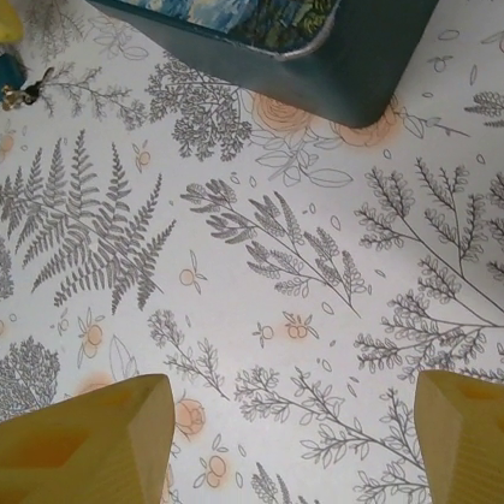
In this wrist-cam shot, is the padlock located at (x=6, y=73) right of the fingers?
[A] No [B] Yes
A

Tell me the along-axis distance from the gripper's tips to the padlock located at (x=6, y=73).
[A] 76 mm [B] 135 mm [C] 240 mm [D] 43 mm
C

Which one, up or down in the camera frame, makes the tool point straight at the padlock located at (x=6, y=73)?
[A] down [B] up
B

